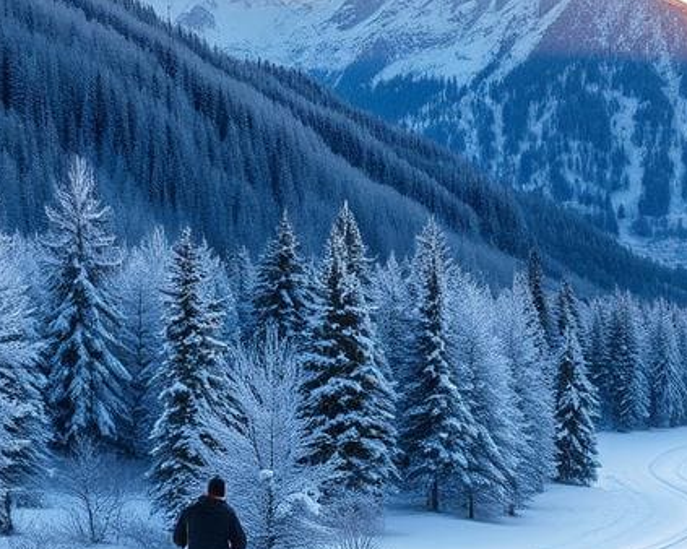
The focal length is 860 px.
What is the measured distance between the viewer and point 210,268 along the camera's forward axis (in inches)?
2141

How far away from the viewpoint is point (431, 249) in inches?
1693

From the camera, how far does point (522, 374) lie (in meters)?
47.7

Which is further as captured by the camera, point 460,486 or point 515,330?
point 515,330

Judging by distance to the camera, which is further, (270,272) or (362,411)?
(270,272)

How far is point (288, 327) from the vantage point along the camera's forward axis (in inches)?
1879

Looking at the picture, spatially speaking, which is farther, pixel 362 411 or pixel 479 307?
pixel 479 307

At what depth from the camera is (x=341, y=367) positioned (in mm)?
35806

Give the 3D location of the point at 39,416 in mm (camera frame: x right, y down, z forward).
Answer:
(-11332, 5453, 32948)

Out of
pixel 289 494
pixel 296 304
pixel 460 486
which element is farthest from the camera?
pixel 296 304

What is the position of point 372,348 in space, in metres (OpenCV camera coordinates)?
(1.28, 3.20, 36.28)

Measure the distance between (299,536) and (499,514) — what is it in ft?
66.5

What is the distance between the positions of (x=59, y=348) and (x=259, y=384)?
62.7 feet

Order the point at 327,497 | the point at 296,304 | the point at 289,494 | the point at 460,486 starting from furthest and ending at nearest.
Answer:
the point at 296,304 → the point at 460,486 → the point at 327,497 → the point at 289,494

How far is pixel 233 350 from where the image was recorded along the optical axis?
33.7 metres

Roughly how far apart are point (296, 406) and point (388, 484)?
13.8 meters

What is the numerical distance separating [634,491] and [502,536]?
2160 centimetres

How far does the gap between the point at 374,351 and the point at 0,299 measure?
16.0 metres

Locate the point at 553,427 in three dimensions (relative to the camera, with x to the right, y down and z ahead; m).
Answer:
(12.60, 9.24, 50.24)

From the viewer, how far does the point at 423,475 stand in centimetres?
4033

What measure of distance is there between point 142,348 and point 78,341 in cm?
672

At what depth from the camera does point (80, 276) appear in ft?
134

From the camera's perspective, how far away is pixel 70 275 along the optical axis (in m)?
41.3
